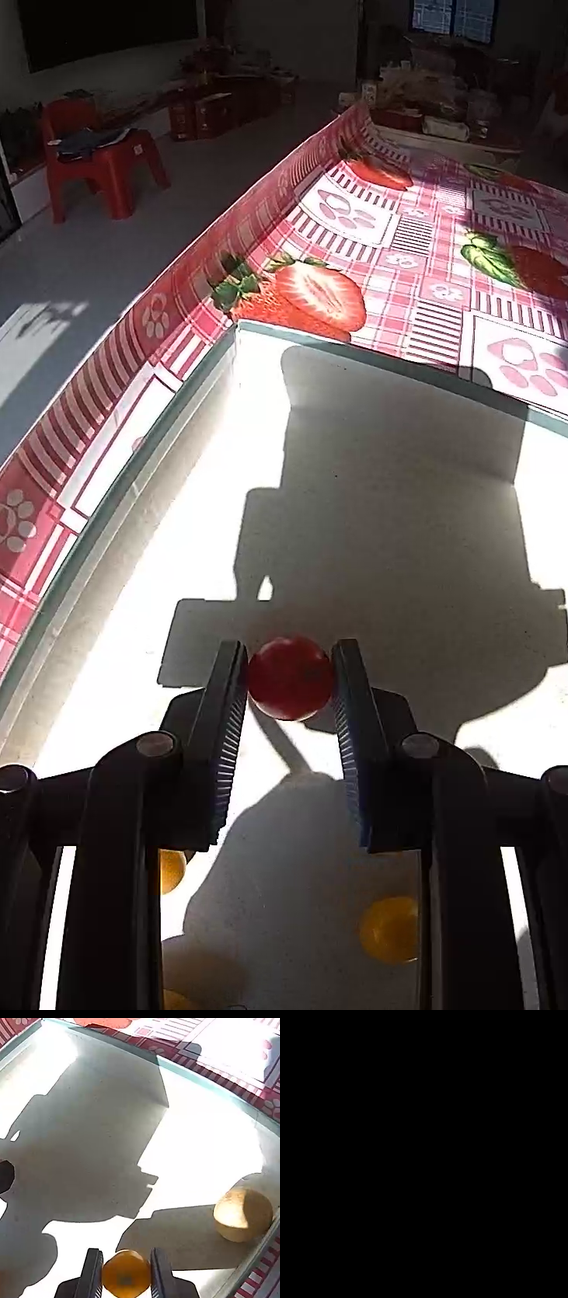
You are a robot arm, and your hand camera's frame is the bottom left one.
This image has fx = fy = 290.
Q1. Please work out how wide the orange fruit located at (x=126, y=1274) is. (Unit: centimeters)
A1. 1.9cm

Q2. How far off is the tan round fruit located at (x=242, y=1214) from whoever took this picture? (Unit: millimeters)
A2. Roughly 114mm from the viewpoint.

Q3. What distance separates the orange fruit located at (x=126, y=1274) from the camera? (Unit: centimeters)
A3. Approximately 10.5cm.

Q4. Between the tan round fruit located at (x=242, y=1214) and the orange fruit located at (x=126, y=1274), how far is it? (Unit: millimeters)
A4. ~54mm

